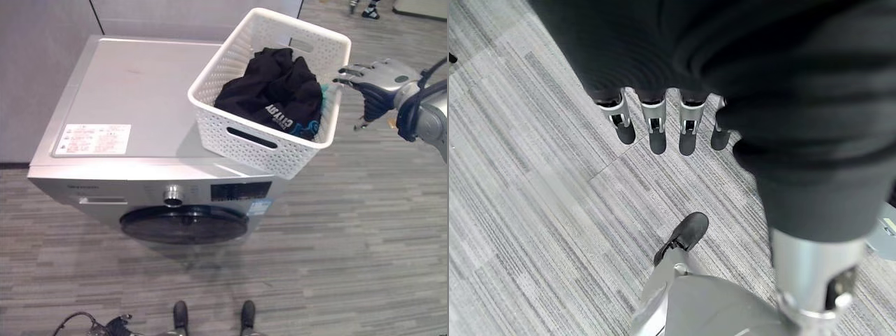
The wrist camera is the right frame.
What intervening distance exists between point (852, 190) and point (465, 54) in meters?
0.931

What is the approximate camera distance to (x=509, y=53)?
61.8cm

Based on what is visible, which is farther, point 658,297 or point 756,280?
point 756,280

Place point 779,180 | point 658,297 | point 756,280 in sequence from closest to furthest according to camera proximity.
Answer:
point 779,180, point 658,297, point 756,280

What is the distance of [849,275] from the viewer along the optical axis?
0.072 m

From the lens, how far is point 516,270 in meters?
0.564

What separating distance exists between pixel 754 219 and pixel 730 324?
45.6cm

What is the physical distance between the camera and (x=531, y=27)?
0.626 m

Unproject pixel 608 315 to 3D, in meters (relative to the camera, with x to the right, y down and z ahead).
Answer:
(-0.174, 0.342, 0.555)

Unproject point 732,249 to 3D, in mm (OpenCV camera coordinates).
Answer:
(140, 178, 562)

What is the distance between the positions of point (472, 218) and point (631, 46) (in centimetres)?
74.3

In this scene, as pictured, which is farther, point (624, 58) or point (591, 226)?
point (591, 226)

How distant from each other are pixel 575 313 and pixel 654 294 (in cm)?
37.5

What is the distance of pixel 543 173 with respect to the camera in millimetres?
587

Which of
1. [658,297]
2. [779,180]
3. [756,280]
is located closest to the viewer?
[779,180]

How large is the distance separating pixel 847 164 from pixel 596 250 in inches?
23.72

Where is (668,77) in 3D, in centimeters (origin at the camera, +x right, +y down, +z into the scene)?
(-0.3, -3.7, 8.0)

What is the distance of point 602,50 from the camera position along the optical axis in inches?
2.83

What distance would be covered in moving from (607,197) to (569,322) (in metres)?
0.326

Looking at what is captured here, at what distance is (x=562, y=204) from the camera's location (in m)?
0.579

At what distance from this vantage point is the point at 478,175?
586mm

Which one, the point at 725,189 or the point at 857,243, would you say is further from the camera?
the point at 725,189

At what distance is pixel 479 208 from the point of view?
57.8 cm
